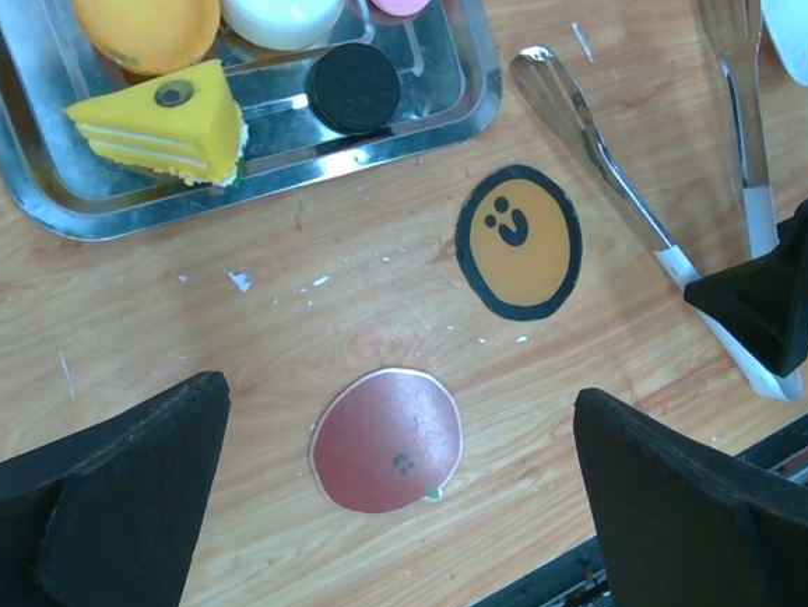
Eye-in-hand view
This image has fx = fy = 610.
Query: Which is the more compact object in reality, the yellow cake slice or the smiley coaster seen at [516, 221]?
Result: the yellow cake slice
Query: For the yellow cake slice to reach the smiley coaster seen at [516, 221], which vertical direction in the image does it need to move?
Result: down
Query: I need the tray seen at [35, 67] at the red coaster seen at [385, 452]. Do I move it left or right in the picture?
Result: right
